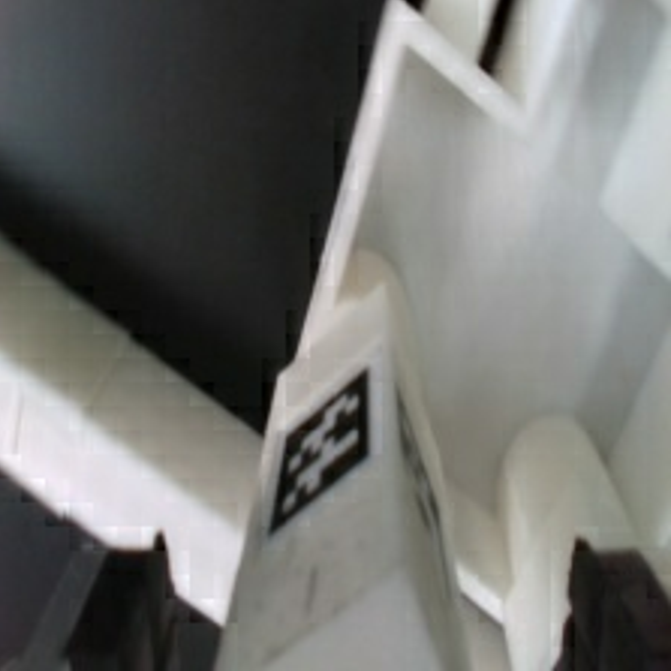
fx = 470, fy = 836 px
The distance from the camera to pixel (419,612) is 6.2 cm.
Of pixel (522,94) and pixel (374,618), nearest the camera position is pixel (374,618).
Between pixel (636,525) and pixel (299,549), the lens is nearest to pixel (299,549).
distance from pixel (636,525) to pixel (299,549) is roughly 11.2 cm
The distance separating pixel (359,242) and pixel (374,618) is roughly 8.8 cm.
The 3D distance between pixel (97,470) and pixel (522,94) comes to 12.0 cm.
Pixel (359,242) sits 14.2 cm from the camera.
